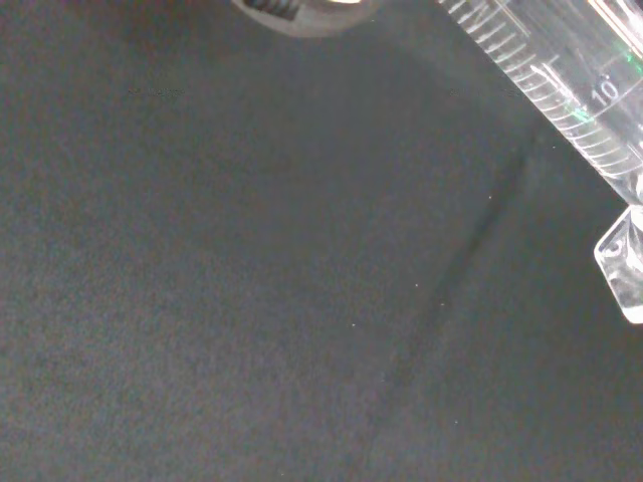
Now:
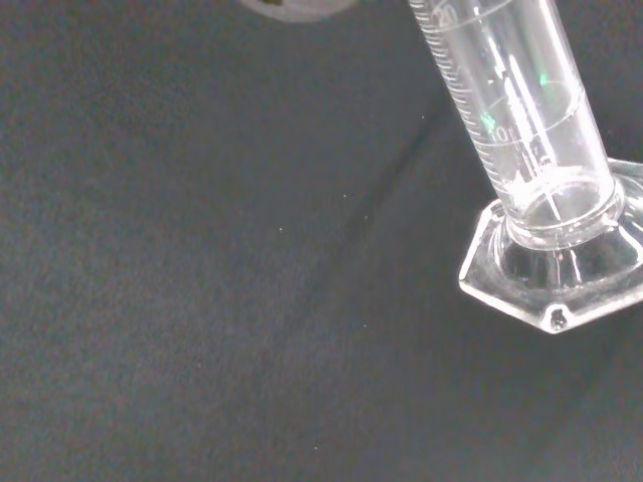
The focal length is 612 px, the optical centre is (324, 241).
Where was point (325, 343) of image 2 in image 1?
[414, 443]
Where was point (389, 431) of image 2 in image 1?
out of view
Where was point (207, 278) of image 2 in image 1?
[283, 381]
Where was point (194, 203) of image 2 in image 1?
[264, 307]
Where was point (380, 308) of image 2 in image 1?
[470, 401]
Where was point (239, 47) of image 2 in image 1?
[294, 154]
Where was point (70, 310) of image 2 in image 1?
[153, 424]
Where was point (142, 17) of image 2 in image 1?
[201, 140]
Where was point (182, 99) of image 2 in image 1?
[244, 209]
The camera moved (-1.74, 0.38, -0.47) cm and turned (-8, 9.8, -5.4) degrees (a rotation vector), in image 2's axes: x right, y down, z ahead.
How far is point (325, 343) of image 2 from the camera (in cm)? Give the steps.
Same point in image 1: (414, 443)
Lens distortion: small
With the camera's turn undone = (414, 443) rotated by (8, -9.8, 5.4) degrees = (293, 353)
Shift in x = 293 − 325 = -32 px
Pixels from centre = 293 − 324 = -31 px
Depth = (focal length × move right − pixels from centre × move ahead) / shift = (612 × (-1.74) − (-31) × (-0.47)) / (-32) = (-1064.88 − 14.57) / (-32) = -1079.45 / (-32) = 33.7 cm
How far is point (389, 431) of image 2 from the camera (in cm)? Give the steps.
Same point in image 1: out of view, so can't triangulate
Estimated depth ≈ 37.0 cm
